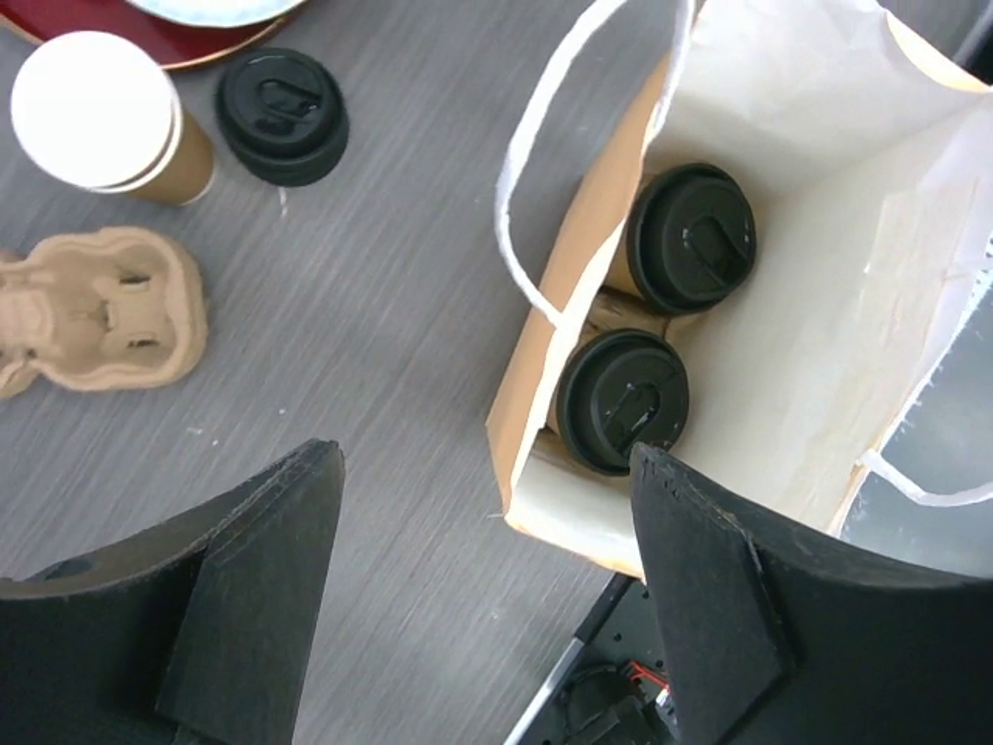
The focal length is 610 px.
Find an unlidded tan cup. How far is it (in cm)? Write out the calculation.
Pixel: (96, 112)
Edges: (103, 192), (127, 39)
Span in the image = √((127 - 103)² + (192 - 39)²) = 155 px
Real span ≈ 9.0 cm
Distance from the camera = focal length × real span / span in the image = 610 × 9.0 / 155 = 35.4 cm
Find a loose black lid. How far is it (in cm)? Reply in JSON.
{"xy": [283, 114], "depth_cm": 41.1}
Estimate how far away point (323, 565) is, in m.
0.132
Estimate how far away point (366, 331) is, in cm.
46.4
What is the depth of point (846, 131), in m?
0.270
